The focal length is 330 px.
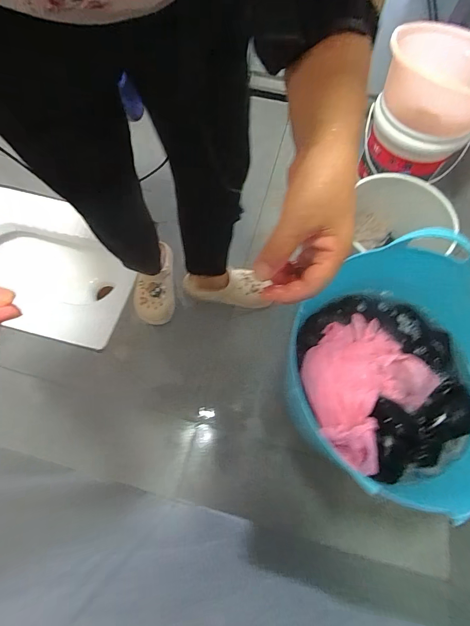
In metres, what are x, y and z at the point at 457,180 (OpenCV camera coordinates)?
(0.717, -0.425, 1.062)

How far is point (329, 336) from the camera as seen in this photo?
0.642m

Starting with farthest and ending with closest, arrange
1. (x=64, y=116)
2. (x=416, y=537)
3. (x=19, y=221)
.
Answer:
(x=19, y=221), (x=416, y=537), (x=64, y=116)

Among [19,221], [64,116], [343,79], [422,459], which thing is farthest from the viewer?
[19,221]

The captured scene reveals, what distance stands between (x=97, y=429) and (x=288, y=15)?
0.874m

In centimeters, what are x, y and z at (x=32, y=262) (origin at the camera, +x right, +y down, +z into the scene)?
(-66.1, -16.5, 107.5)

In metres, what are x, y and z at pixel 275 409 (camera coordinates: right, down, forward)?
(0.104, 0.246, 0.846)

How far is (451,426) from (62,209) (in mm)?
1188

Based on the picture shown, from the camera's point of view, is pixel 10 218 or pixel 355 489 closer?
pixel 355 489

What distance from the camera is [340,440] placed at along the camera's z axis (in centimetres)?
56.9

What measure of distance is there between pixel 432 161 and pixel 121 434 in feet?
3.826

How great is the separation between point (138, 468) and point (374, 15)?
2.871ft

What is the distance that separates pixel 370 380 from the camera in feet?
1.921

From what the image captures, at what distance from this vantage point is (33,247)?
1.079m

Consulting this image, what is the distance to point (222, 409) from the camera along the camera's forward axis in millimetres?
869

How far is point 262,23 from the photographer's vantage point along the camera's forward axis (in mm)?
251

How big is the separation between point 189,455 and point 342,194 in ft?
2.475

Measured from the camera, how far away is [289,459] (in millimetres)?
786

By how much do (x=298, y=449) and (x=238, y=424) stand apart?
0.527ft

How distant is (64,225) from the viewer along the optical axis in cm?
104.6

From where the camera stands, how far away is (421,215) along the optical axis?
82.5 cm

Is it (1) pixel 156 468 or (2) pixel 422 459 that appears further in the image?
(1) pixel 156 468
